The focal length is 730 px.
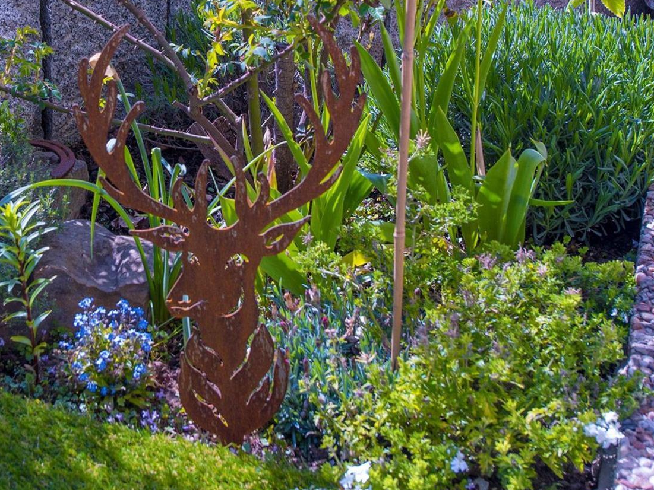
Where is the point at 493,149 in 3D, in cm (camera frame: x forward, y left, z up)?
(355, -81, 46)

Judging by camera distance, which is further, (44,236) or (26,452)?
(44,236)

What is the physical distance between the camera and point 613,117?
332 cm

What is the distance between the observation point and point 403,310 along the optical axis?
2466 mm

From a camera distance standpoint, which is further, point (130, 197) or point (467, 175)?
point (467, 175)

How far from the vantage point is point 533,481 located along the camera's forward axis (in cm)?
203

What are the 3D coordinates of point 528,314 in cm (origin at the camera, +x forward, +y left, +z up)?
(222, -61, -21)

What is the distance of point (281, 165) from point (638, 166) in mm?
1704

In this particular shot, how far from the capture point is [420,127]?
3110 millimetres

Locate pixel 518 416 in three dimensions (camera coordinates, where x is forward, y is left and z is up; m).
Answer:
(1.81, -0.47, -0.42)

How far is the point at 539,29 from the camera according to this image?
13.5 ft

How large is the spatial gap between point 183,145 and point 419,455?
3142 mm

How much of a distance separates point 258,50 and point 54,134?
6.82 feet

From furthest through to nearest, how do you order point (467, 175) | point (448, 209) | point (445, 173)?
1. point (445, 173)
2. point (467, 175)
3. point (448, 209)

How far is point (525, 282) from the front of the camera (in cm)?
231

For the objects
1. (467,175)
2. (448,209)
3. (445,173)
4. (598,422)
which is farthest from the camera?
(445,173)

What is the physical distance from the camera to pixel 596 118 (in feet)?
11.1

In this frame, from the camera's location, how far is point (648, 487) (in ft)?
5.92

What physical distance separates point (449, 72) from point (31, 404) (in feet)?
6.59

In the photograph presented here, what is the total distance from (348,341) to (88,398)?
35.0 inches

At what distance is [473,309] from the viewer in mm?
2163

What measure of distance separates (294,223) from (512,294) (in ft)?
2.31

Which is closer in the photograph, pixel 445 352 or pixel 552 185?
pixel 445 352
